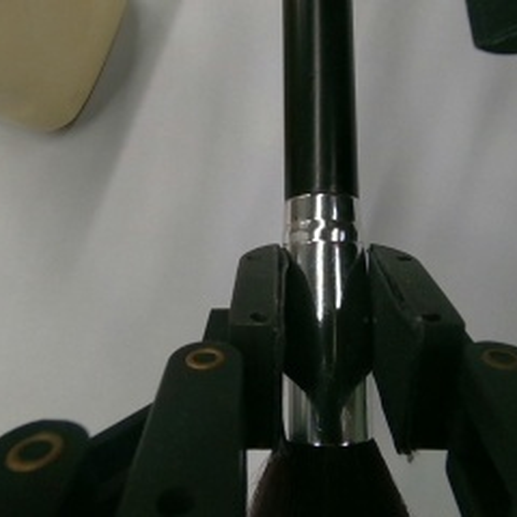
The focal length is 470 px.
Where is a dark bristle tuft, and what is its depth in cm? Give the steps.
Location: (322, 481)
Opposite edges: (261, 478), (390, 478)
Size in pixels = 390 - 261 = 129 px
Actual size ~ 2.3 cm
Depth = focal length * actual size / size in pixels = 470 * 2.3 / 129 = 8.4 cm
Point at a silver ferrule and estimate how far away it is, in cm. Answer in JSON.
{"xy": [322, 233], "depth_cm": 8.7}
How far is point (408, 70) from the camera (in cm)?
18.4
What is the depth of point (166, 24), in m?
0.20
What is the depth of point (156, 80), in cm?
20.1
